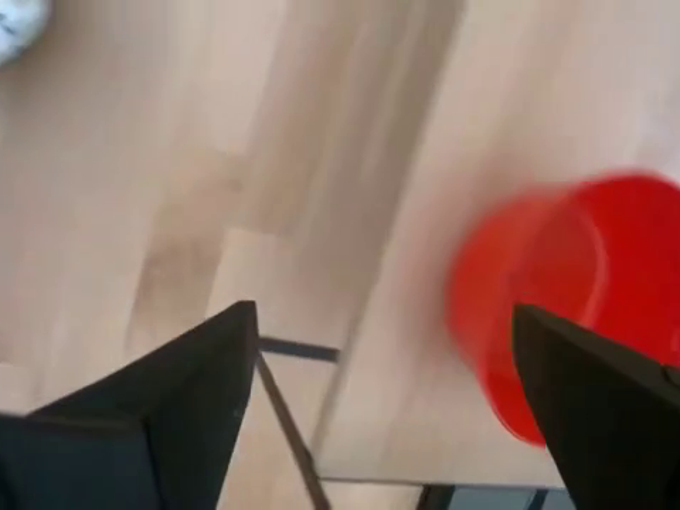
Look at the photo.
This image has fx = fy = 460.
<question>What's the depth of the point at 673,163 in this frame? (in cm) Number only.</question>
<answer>23.6</answer>
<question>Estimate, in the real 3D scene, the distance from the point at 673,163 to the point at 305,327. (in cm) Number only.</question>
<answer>25.6</answer>
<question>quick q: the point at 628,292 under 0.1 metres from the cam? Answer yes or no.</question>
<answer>No.</answer>
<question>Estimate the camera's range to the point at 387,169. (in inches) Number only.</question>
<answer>13.7</answer>
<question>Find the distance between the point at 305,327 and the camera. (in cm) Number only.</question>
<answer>35.9</answer>
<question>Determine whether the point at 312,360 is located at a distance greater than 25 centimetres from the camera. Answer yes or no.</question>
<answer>Yes.</answer>
